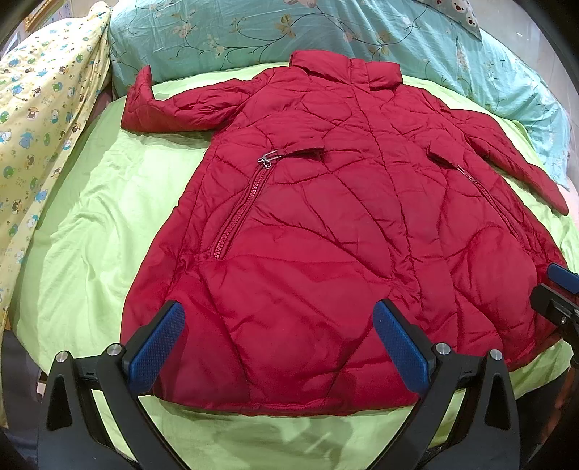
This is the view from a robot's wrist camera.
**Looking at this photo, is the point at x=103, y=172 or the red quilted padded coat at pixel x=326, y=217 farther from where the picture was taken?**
the point at x=103, y=172

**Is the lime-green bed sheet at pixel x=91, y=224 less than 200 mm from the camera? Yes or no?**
no

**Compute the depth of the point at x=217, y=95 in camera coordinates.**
approximately 304 mm

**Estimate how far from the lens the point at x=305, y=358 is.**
approximately 122 mm

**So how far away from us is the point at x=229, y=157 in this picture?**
approximately 255 mm

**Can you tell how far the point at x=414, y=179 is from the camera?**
approximately 234 mm

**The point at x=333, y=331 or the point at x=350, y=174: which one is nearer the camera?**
the point at x=333, y=331

